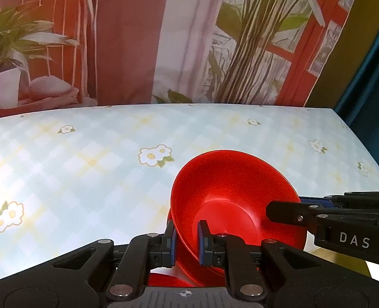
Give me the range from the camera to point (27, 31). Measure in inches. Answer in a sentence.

Along the camera's viewing axis, point (27, 31) is 9.3 inches out.

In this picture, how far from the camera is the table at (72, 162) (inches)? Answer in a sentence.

The distance from the camera to the table at (72, 162) is 9.3 inches.

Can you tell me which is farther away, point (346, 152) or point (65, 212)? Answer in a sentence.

As for point (346, 152) and point (65, 212), the farther away is point (346, 152).

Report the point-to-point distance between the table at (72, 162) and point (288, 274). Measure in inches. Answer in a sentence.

The table at (72, 162) and point (288, 274) sit about 9.7 inches from each other.

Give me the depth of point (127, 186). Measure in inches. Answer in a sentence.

From where the picture was taken, point (127, 186) is about 9.0 inches away.

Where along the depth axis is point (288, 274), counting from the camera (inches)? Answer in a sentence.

The distance between the lens and point (288, 274) is 2.4 inches.

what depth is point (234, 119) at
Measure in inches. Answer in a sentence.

The estimated depth of point (234, 119) from the camera is 14.2 inches.

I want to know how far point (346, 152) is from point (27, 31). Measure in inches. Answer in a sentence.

A string stretched from point (346, 152) to point (27, 31) would measure 24.8 inches.

